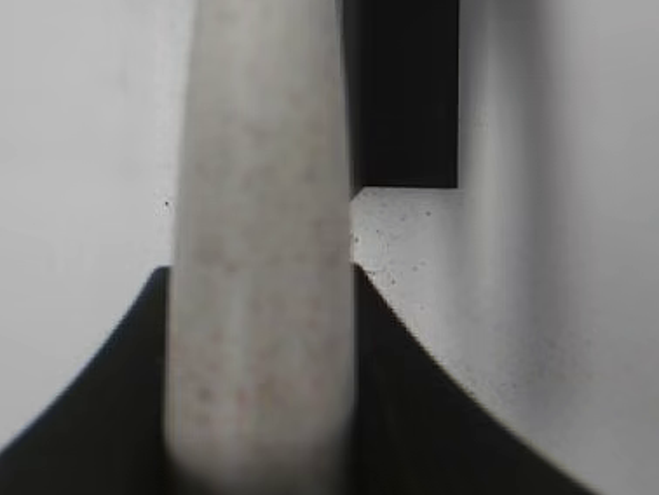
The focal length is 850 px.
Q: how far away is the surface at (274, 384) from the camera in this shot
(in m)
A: 0.077m
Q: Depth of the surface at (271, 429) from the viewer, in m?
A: 0.077m
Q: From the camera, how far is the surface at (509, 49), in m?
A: 0.271m
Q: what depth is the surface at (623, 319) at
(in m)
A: 0.278m
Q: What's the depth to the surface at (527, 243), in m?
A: 0.278m
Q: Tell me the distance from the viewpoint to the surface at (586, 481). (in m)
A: 0.286m
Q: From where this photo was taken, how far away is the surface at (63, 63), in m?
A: 0.286m
